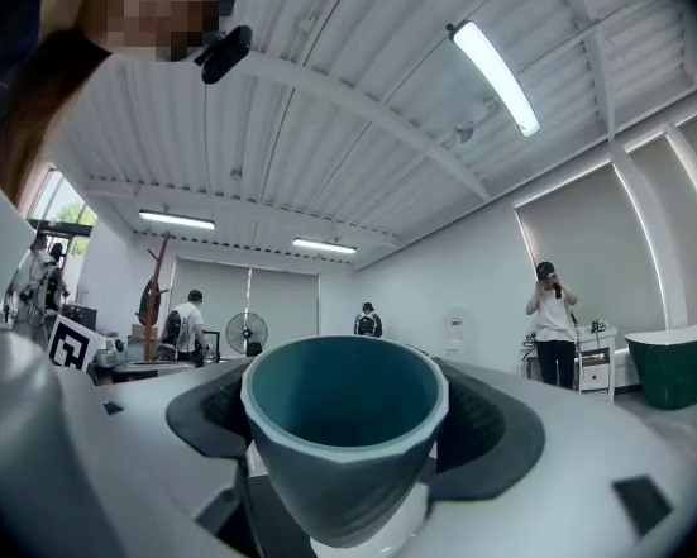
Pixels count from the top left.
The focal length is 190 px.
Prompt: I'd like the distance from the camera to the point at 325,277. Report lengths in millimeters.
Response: 5736

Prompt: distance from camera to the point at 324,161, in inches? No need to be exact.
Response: 85

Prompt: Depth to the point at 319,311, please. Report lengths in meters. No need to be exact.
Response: 5.56

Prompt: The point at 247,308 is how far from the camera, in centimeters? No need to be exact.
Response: 470

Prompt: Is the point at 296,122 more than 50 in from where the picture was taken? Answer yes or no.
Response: Yes.

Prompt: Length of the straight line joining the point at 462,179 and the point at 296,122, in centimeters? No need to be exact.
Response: 218

